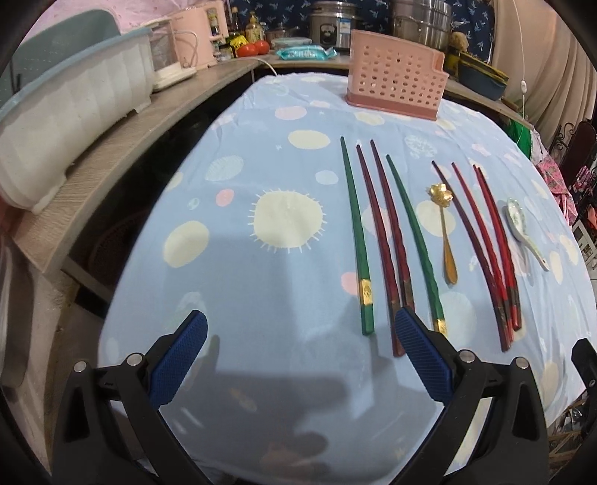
**The spot at x=315, y=388 — depth?
A. 68 mm
B. 39 mm
C. 121 mm
D. 213 mm**
C. 121 mm

**At what distance from the camera does the spot at x=117, y=136 appear?
A. 258 mm
B. 926 mm
C. 489 mm**
A. 258 mm

**What's the distance from my viewpoint to the spot at x=379, y=254?
A. 41 mm
B. 108 mm
C. 176 mm
D. 67 mm**
C. 176 mm

**Relative to the camera, is the spot at x=216, y=187 nearer than the spot at x=155, y=190?
A. No
B. Yes**
B. Yes

**Camera distance of the spot at x=427, y=214?
A. 110 mm
B. 33 mm
C. 200 mm
D. 60 mm**
C. 200 mm

**Depth of the spot at x=396, y=346 from the viewer?
A. 133 mm
B. 189 mm**
A. 133 mm

